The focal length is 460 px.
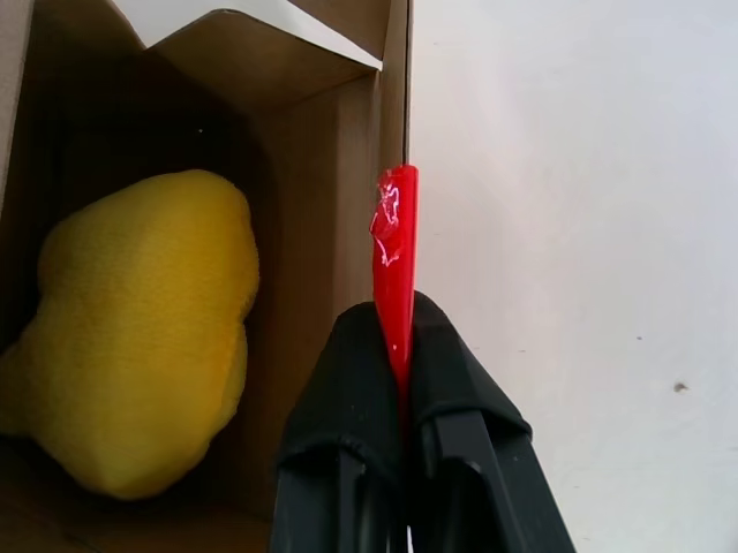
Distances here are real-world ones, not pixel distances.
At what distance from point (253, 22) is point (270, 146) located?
0.148 ft

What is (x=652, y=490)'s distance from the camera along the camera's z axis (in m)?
0.18

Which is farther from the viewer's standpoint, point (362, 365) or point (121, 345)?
point (121, 345)

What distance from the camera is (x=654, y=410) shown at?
18.6 cm

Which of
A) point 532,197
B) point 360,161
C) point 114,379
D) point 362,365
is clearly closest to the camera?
point 362,365

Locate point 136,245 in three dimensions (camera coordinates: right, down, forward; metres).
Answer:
(-0.059, -0.006, 0.119)

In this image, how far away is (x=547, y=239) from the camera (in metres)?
0.20

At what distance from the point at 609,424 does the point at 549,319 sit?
0.05 meters

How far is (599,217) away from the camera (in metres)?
0.20

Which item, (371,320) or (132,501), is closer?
(371,320)

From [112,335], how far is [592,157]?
203mm

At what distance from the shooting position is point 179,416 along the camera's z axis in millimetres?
117

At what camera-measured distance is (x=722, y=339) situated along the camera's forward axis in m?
0.19

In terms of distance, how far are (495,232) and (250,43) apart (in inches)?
4.82

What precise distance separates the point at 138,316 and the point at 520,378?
0.15 meters

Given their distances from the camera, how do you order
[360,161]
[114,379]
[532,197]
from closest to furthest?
1. [114,379]
2. [360,161]
3. [532,197]

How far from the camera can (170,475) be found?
119mm

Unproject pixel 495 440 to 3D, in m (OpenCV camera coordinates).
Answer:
(0.018, 0.023, 0.060)

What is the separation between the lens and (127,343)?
0.11m

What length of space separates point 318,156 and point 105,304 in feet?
0.26

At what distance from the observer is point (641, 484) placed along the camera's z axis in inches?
7.13

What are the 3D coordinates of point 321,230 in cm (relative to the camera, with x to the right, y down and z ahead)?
(-1.3, -1.3, 14.8)

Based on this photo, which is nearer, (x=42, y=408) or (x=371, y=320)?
(x=371, y=320)
